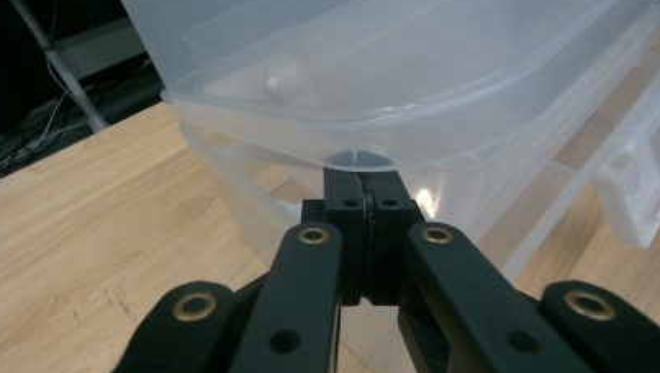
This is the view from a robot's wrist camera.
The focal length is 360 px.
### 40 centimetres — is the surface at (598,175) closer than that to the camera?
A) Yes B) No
A) Yes

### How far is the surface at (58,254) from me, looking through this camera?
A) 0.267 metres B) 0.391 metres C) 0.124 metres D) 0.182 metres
A) 0.267 metres

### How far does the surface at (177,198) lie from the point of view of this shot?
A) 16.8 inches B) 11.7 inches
B) 11.7 inches

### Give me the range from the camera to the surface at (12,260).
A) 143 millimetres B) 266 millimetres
B) 266 millimetres

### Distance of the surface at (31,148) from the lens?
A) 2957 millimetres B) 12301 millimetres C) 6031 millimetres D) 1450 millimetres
D) 1450 millimetres

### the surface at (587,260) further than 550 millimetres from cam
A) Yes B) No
B) No

